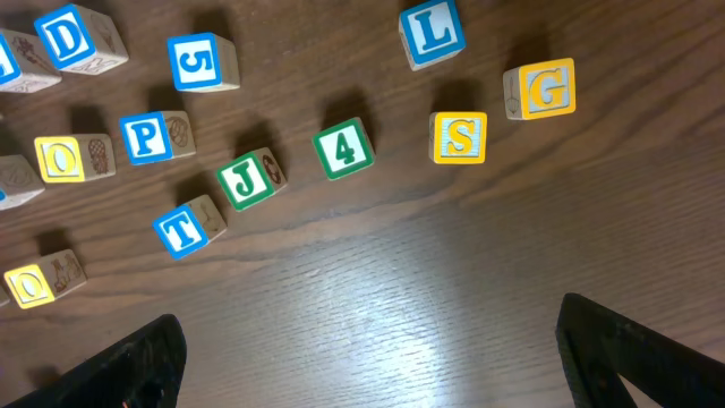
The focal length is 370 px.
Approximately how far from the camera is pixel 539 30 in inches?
8.89

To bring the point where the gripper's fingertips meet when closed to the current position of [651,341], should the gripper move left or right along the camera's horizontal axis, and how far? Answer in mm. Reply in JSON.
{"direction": "right", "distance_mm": 54}

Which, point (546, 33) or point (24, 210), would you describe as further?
point (24, 210)

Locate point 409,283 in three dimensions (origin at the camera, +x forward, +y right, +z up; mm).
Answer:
(272, 37, -60)

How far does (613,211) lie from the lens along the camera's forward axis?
0.248 metres

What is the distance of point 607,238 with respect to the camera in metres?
0.252

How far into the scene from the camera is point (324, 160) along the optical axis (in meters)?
0.225

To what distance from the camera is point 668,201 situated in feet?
0.799

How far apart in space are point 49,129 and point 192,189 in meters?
0.112

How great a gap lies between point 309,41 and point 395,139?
8.5 cm

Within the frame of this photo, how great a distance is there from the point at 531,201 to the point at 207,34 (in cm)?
23.1

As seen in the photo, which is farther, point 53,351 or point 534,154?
point 53,351

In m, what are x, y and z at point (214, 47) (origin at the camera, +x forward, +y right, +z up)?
(0.214, -0.085, 0.091)

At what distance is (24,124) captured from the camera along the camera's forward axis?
0.869 feet

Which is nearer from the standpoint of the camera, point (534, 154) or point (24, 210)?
point (534, 154)

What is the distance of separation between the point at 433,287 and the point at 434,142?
0.112 m

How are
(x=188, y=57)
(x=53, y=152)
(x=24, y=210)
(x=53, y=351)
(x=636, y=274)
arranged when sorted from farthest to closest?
(x=53, y=351) → (x=24, y=210) → (x=636, y=274) → (x=53, y=152) → (x=188, y=57)

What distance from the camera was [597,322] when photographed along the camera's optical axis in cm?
7.9

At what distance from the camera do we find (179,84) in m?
0.220

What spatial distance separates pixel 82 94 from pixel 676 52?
39.2cm

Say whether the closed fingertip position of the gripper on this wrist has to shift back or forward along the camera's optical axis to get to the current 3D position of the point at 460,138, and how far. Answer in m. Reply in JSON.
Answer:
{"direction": "forward", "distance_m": 0.120}

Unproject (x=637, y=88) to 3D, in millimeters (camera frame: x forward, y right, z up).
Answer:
(229, 175, 71)

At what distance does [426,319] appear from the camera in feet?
0.909

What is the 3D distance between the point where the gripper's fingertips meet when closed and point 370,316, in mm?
193

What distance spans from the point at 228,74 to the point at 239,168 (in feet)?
0.193

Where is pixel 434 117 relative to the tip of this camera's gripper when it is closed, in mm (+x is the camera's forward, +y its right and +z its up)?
(121, 44, 85)

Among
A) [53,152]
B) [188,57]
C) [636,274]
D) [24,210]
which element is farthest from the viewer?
[24,210]
